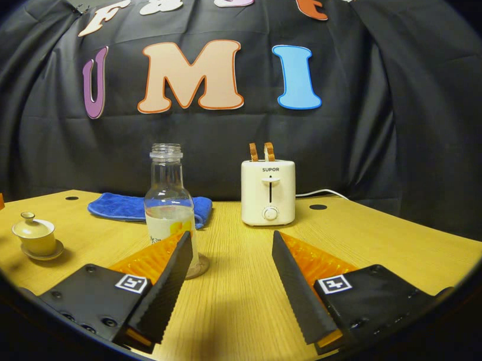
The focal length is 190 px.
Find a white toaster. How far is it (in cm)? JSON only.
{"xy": [267, 175], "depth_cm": 35.9}
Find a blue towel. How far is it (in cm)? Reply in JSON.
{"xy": [122, 208], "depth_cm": 40.8}
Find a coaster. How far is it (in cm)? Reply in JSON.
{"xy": [196, 271], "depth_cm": 19.1}
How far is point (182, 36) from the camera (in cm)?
57.3
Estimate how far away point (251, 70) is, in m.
0.584
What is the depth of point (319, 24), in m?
0.584
